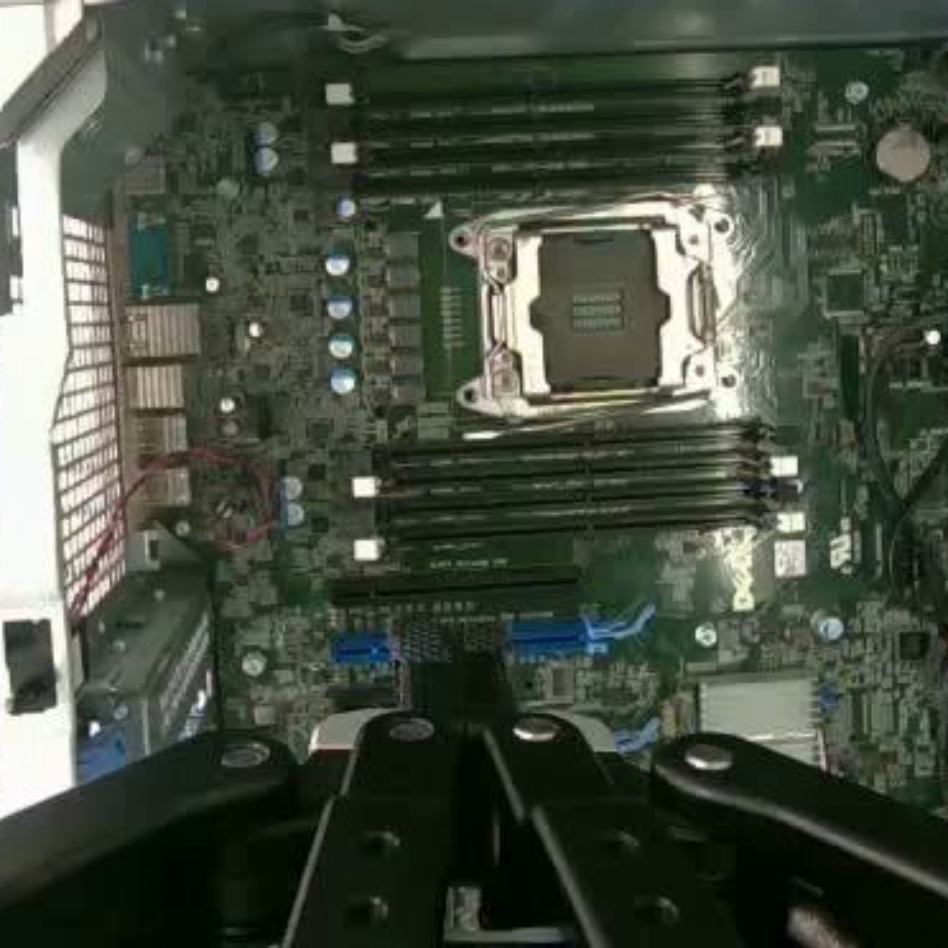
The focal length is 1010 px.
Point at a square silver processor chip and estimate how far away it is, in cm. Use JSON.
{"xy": [600, 296], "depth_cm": 35.9}
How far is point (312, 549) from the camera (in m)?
0.361
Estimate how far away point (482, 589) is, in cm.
36.2
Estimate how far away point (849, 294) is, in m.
0.365
